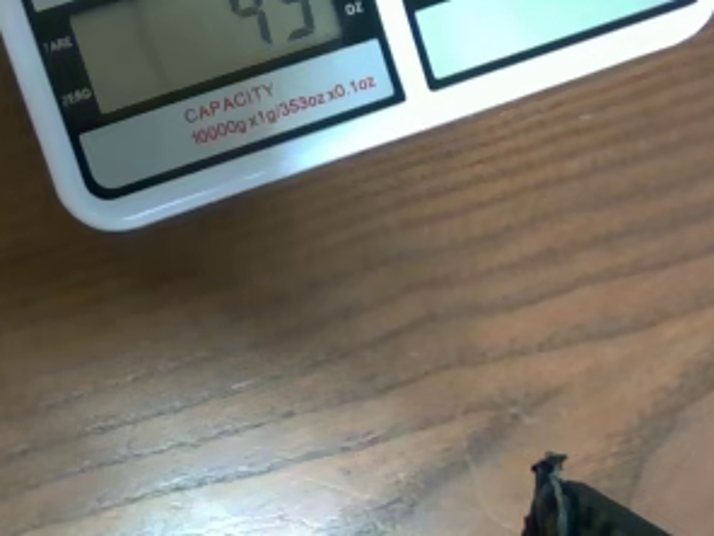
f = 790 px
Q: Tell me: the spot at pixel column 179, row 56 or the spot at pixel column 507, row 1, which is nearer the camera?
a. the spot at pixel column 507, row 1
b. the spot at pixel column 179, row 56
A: b
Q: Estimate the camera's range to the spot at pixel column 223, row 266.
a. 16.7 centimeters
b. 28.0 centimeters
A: a
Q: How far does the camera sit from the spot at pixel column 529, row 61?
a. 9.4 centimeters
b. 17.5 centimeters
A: b
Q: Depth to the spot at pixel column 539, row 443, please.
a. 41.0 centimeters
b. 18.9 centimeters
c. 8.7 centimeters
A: b
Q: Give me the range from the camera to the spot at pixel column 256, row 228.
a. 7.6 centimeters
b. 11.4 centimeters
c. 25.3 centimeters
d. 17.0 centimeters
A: d
